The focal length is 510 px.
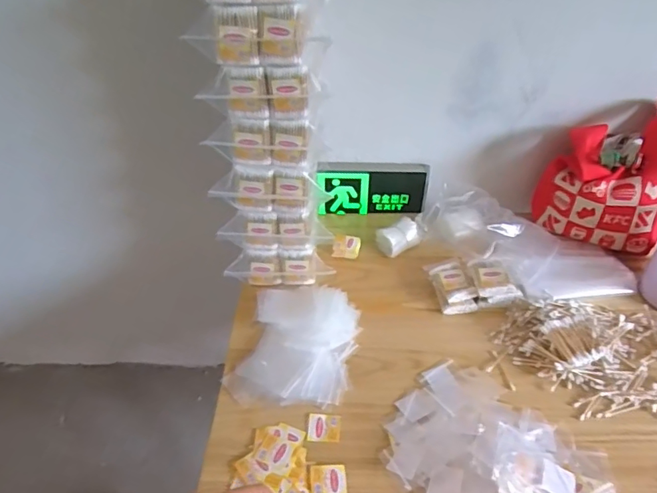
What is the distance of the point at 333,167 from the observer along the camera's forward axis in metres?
0.975

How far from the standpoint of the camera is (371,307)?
849 millimetres

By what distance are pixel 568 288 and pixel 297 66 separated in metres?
0.601

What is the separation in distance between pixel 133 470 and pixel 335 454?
2.600ft

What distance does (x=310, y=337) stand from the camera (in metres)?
0.747

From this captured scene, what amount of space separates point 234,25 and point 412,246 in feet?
1.586

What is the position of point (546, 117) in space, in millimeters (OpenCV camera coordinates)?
(402, -238, 918)

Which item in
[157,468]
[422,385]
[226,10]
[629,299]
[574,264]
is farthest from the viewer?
[157,468]

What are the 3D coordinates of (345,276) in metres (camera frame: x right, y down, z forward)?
(0.030, 0.054, 0.893)

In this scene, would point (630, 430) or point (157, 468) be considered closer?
point (630, 430)

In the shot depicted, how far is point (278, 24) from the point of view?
641 mm

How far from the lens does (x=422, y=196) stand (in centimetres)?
100.3

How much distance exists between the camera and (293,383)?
70.5cm

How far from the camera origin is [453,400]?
68.5cm

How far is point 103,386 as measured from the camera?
4.346ft

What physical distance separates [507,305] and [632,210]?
0.272 m

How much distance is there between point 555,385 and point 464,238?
1.011 feet

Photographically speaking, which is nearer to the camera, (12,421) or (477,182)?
(477,182)

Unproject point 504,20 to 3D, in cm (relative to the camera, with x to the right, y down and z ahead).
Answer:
(29.7, -38.1, 84.1)

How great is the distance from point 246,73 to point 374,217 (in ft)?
1.566

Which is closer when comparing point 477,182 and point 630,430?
point 630,430

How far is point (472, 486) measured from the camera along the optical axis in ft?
1.882

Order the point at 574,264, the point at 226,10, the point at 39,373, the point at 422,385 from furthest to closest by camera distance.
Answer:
the point at 39,373 > the point at 574,264 > the point at 422,385 > the point at 226,10
